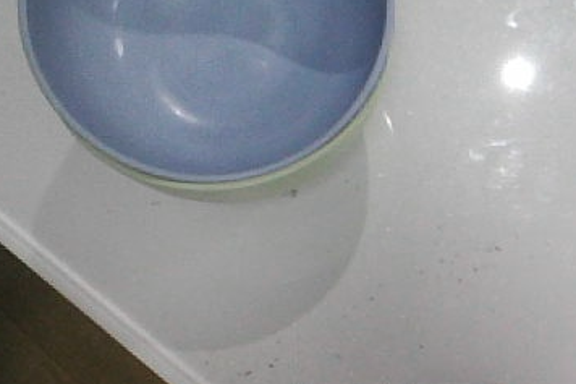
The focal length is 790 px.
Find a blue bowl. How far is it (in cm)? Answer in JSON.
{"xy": [206, 2], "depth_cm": 34.9}
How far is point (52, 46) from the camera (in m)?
0.299
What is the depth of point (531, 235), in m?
0.340
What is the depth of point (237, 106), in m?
0.343
